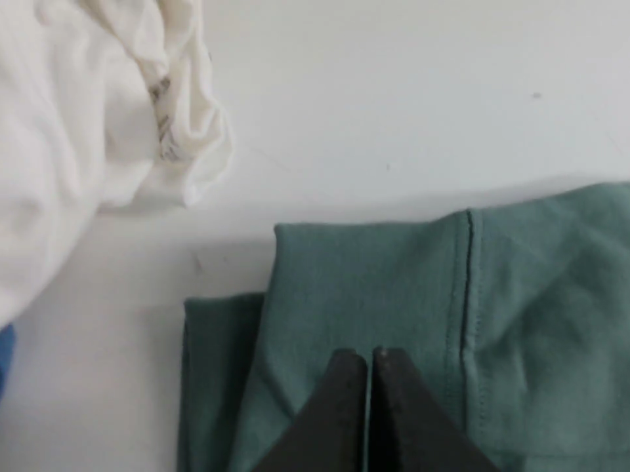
Between the point at x=461, y=340 and the point at x=321, y=407, the lens is nearest to the point at x=321, y=407.
The point at x=71, y=100 lies at roughly 145 mm from the camera.
Measured from the camera, the point at x=527, y=102 is 209 mm away.
The estimated depth of the point at x=54, y=352 from the camera is 156 mm.
